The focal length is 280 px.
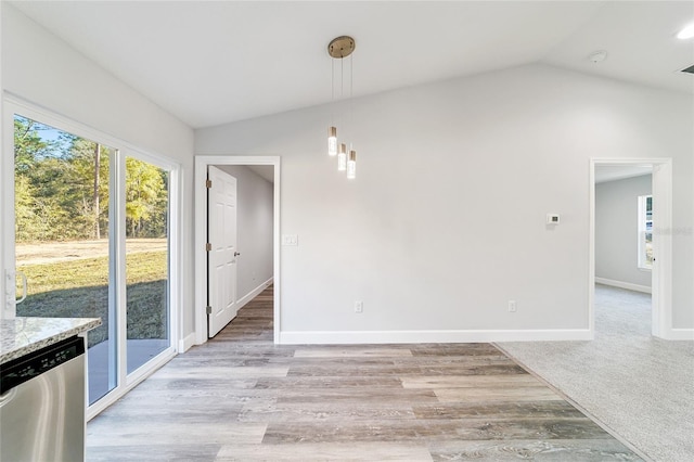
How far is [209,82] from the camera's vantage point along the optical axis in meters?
2.32

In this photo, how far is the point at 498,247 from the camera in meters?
3.17

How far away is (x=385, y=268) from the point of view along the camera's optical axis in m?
3.14

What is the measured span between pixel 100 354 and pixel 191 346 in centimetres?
101

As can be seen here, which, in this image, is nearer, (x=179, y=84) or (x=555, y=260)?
(x=179, y=84)

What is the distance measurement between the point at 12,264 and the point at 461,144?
12.1ft

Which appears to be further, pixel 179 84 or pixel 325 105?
pixel 325 105

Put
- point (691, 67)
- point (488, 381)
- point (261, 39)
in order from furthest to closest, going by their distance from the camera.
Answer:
point (691, 67) > point (488, 381) > point (261, 39)

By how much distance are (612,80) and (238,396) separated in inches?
198

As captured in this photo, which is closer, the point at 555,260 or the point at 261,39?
the point at 261,39

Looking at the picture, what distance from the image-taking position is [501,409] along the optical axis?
1.99 meters

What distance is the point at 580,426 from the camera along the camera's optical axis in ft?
5.96

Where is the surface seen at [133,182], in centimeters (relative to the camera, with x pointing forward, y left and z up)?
(236, 183, 41)

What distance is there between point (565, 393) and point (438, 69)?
3157 mm

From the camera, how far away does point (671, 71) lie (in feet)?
9.43

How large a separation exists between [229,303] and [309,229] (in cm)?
166

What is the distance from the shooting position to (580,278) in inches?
125

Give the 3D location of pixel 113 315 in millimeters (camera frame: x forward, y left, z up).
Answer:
(2143, 1816, -653)

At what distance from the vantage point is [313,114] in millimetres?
3104

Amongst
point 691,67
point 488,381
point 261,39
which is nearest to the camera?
point 261,39

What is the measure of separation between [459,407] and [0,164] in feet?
10.1

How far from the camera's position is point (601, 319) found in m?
3.91

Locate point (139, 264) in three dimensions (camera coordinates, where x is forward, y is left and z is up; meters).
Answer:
(2.43, 1.83, -0.29)
